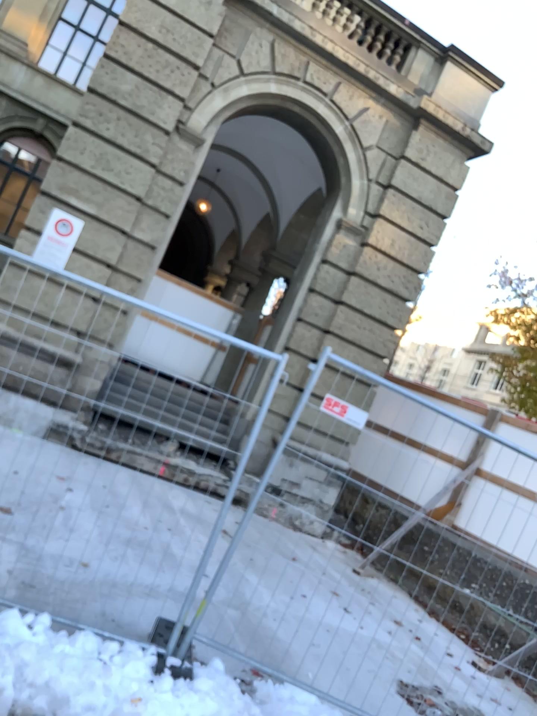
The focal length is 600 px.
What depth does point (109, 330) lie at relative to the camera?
3352mm

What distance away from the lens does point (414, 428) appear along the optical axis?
3.56 m

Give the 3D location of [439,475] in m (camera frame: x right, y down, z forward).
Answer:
(1.00, 0.73, 3.53)

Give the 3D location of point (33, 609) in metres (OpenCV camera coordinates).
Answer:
(-1.47, 1.63, 3.79)

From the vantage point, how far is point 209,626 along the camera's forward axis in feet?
13.8

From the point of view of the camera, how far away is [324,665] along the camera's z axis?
13.7ft

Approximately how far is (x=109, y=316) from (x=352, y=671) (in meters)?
2.80

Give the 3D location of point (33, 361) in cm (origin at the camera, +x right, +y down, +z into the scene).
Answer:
(-129, 6, 331)

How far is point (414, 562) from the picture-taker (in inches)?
139

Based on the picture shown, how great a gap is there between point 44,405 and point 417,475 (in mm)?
2169

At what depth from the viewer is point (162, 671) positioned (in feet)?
10.8

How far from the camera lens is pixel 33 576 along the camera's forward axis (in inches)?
158

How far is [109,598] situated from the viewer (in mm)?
4137

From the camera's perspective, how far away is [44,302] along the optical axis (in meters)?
3.30
